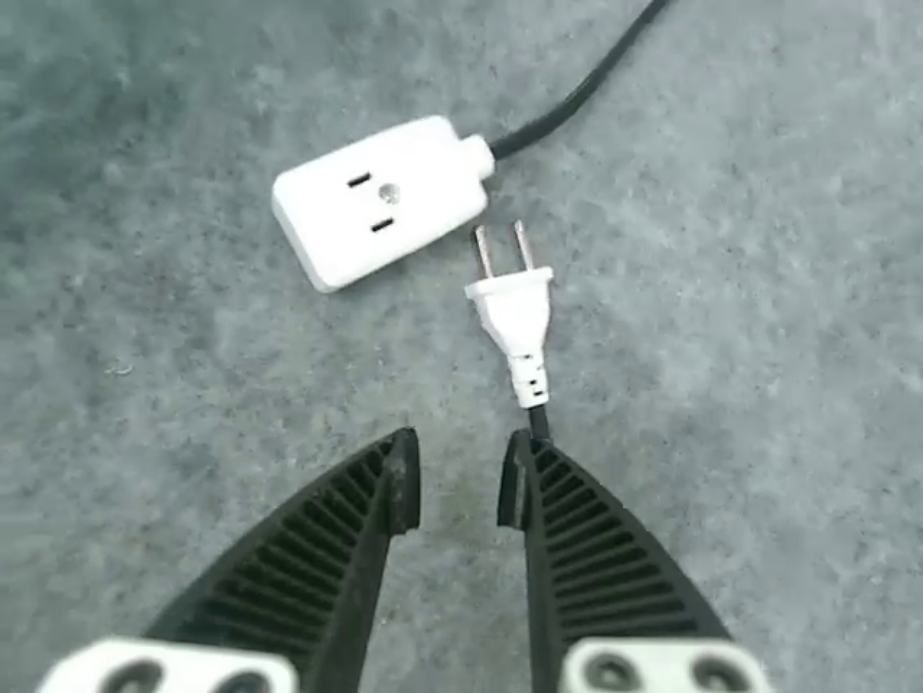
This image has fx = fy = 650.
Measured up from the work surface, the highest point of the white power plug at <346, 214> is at 20 millimetres.
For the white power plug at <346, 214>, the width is 30 millimetres.
